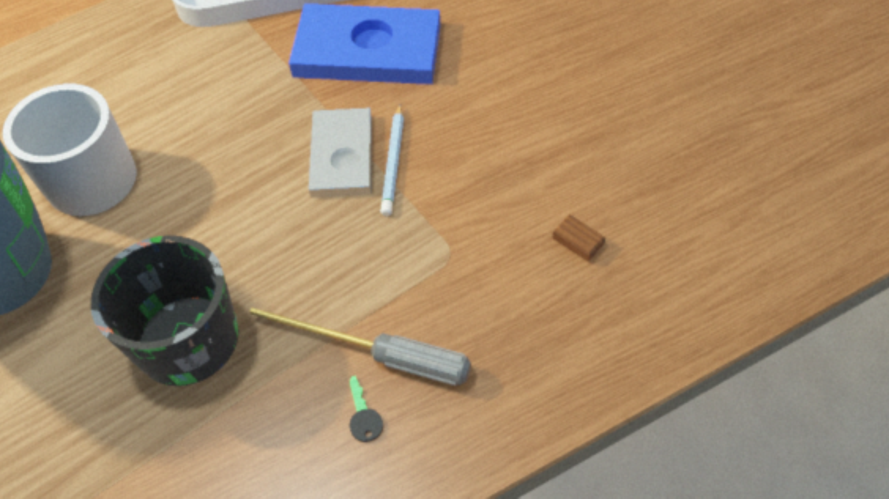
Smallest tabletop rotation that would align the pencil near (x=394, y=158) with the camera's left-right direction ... 86°
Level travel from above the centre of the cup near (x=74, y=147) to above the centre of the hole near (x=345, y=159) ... 176 mm
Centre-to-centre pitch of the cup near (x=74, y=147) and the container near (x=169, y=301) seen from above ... 152 mm
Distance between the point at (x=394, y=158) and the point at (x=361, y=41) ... 120 mm
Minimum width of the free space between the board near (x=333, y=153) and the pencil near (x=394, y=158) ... 9 mm
